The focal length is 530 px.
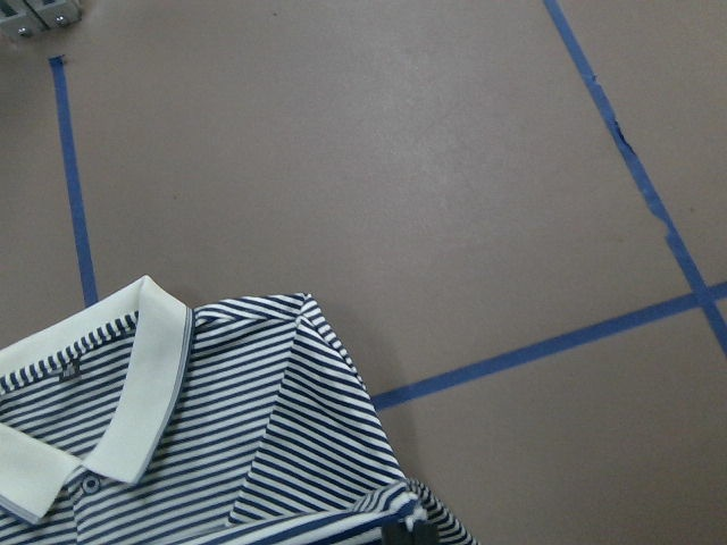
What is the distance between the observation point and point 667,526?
304 mm

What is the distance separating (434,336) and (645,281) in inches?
5.70

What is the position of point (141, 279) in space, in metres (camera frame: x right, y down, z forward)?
(-0.154, 0.006, 0.361)

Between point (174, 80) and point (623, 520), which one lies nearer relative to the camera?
point (623, 520)

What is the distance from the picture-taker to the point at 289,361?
1.112 feet

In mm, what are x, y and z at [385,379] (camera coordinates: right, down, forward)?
(13, 71, 340)

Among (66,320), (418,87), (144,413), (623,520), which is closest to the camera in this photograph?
(623,520)

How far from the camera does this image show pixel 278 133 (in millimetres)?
401

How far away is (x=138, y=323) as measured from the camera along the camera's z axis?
0.353m

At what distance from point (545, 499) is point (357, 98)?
30.7 cm

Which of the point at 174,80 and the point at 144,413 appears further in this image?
the point at 174,80

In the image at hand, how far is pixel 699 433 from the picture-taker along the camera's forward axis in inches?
12.50

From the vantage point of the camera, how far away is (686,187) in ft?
1.197

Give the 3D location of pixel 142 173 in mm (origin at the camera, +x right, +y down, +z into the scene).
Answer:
(-169, -74, 399)

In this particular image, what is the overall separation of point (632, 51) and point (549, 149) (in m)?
0.108

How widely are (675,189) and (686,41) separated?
127 mm

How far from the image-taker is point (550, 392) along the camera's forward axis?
1.085ft

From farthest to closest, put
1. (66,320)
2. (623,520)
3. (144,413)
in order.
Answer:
(66,320) → (144,413) → (623,520)

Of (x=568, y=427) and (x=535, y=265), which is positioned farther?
(x=535, y=265)

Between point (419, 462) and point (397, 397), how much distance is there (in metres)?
0.041

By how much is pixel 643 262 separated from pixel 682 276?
0.025 metres

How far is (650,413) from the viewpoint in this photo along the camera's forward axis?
12.71 inches

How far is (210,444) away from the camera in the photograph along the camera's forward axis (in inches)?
13.03
